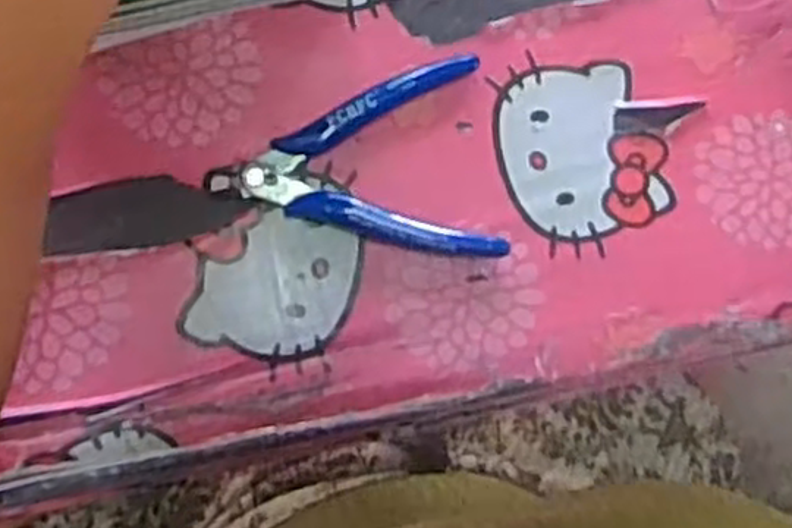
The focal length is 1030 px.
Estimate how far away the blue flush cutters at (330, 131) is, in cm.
44.1
